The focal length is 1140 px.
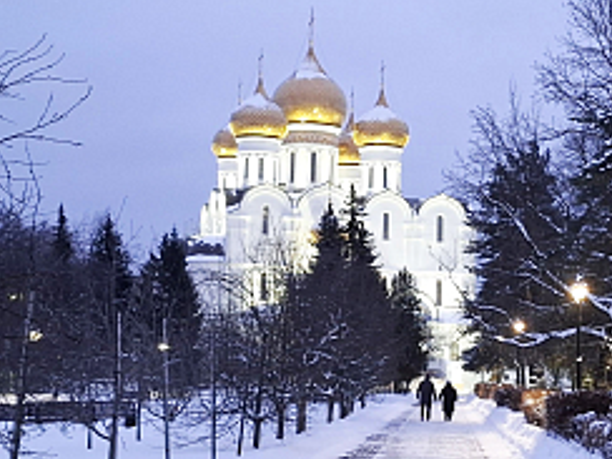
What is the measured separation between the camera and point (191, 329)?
1291 inches

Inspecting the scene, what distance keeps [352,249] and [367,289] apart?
1175 centimetres

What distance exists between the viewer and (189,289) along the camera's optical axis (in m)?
60.5

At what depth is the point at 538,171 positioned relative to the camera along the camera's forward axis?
118 ft

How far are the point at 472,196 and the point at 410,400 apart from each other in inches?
1330

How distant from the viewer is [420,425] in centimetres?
4052

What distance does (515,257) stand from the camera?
119 ft

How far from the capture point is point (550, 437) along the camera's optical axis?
23.9 meters

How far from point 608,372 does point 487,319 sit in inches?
438

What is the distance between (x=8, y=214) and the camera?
9223mm

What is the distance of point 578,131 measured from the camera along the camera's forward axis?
32.5 metres

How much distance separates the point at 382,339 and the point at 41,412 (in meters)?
21.3

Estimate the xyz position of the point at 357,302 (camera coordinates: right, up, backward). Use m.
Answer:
(2.03, -2.80, -43.85)

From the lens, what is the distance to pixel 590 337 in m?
32.7

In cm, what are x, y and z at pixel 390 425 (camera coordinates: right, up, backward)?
(296, -681, -3952)

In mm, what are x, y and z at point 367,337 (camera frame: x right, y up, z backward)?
(2286, -3936, -41592)

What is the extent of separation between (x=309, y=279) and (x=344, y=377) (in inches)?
167

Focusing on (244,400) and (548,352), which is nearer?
(244,400)

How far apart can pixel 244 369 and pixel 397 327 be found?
120 ft
